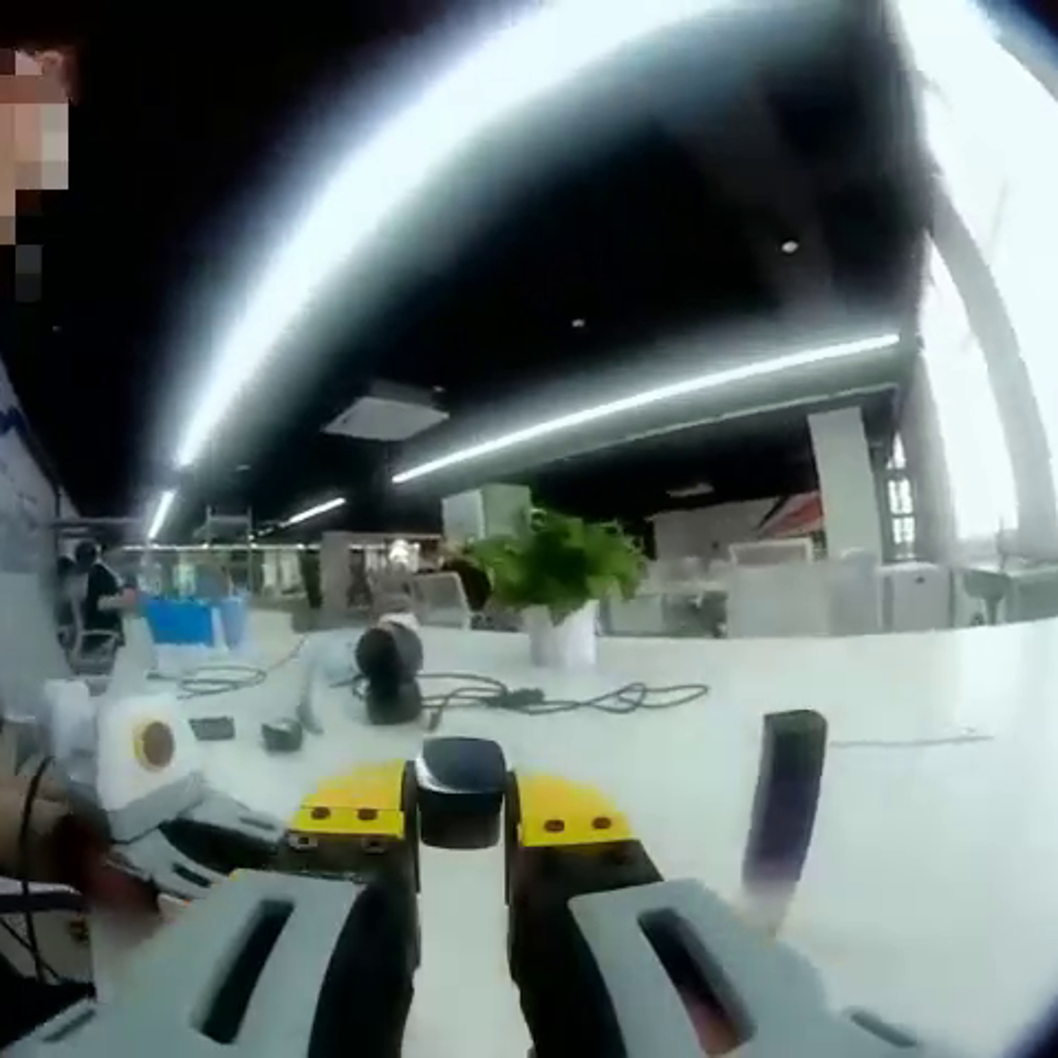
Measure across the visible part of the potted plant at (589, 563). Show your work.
True size ~ 26.1 cm
Edge pixels: (520, 610), (628, 538)
Size in pixels = sqrt((628 - 520)**2 + (610 - 538)**2) = 130 px
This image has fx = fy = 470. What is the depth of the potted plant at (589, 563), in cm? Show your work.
Depth = focal length * true size / size in pixels = 470 * 26.1 / 130 = 94.4 cm
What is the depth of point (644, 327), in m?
2.97
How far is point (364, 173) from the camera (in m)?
1.52
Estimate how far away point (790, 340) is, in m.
2.89
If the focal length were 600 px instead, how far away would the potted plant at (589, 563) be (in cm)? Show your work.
Depth = focal length * true size / size in pixels = 600 * 26.1 / 130 = 120.5 cm
